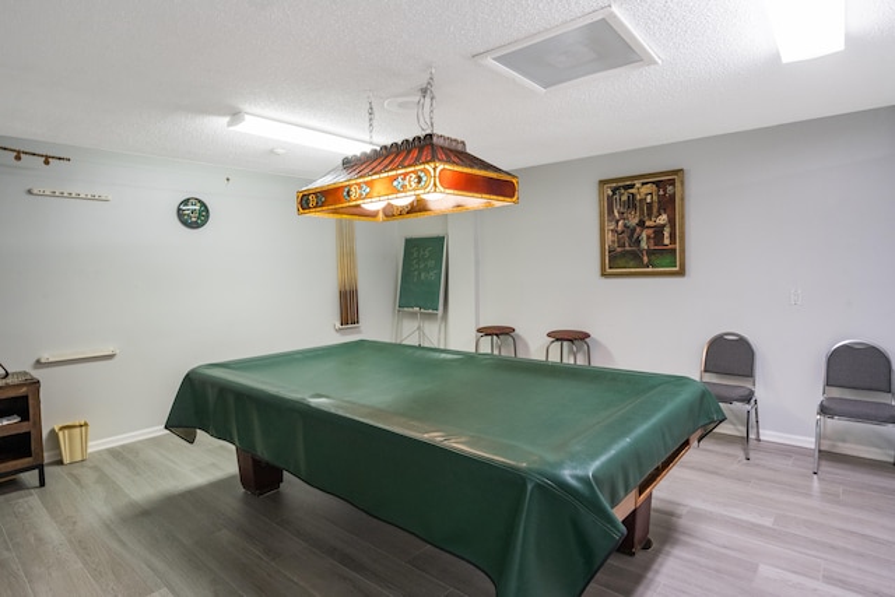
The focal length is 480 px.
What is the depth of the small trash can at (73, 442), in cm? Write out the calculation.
Edge pixels: (71, 422), (71, 463)
Real span ~ 31.1 cm
Span in the image = 463 - 422 = 41 px
Distance from the camera = focal length * real span / span in the image = 480 * 31.1 / 41 = 364.1 cm
